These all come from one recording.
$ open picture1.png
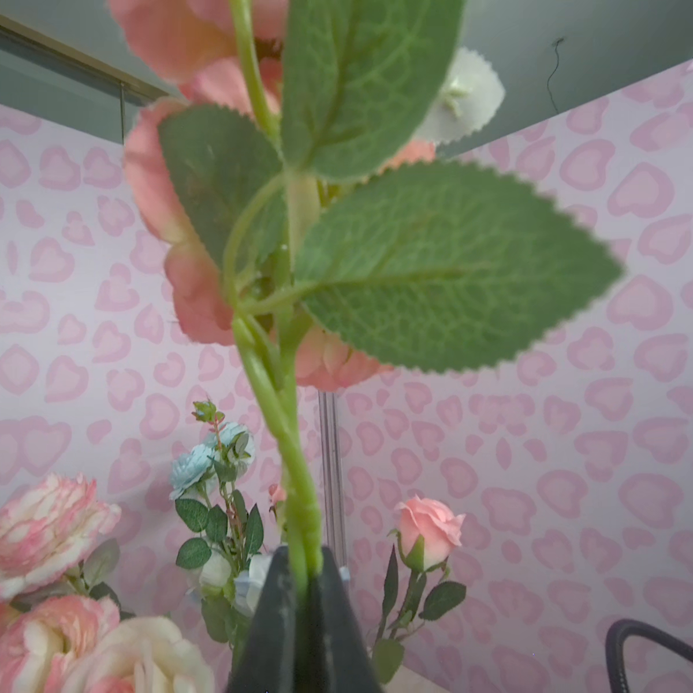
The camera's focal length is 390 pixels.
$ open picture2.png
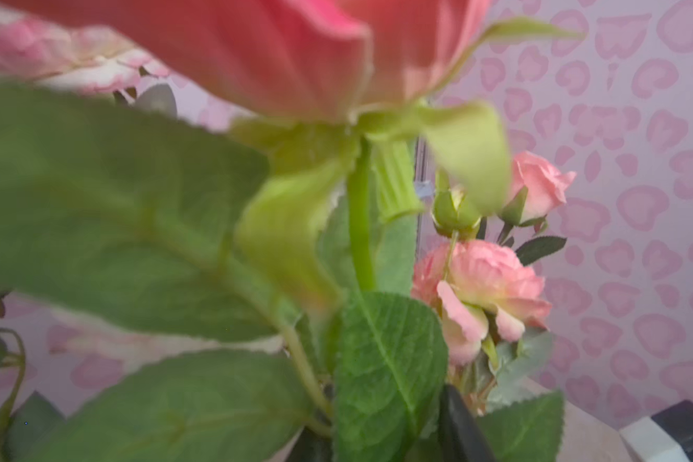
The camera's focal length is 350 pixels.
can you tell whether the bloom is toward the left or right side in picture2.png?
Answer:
right
